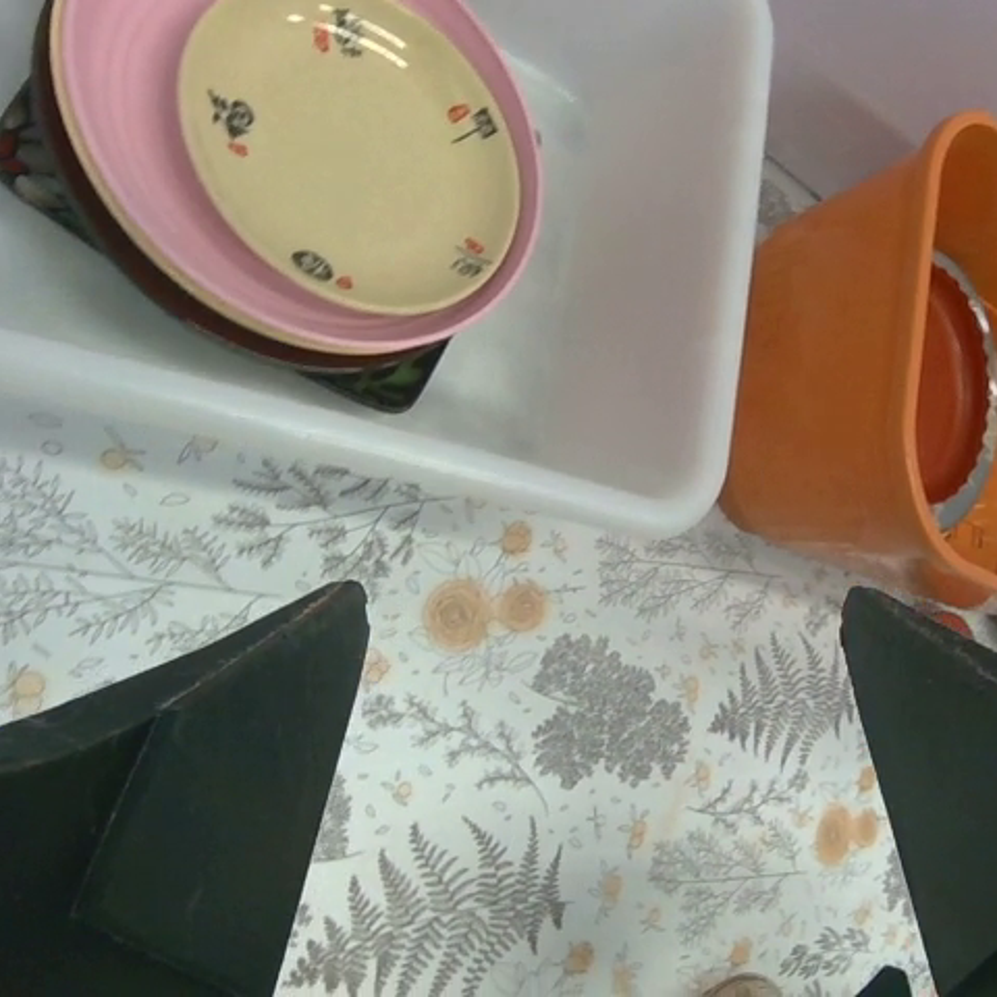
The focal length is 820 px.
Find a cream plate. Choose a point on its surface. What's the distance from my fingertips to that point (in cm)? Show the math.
Where the fingertips would meet: at (603, 605), depth ≈ 14.9 cm
Cream plate: at (347, 140), depth ≈ 36.5 cm
Ahead = object depth − fingertip depth = 36.5 − 14.9 = 21.6 cm
Right of the fingertips ≈ -11.7 cm
Down from the fingertips ≈ -18.3 cm
Distance = √(ahead² + right² + down²) = √(21.6² + (-11.7)² + (-18.3)²) = 30.6 cm
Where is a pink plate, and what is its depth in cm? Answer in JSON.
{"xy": [117, 61], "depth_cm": 30.5}
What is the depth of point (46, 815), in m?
0.067
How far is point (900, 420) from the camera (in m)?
0.412
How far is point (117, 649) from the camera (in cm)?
34.5
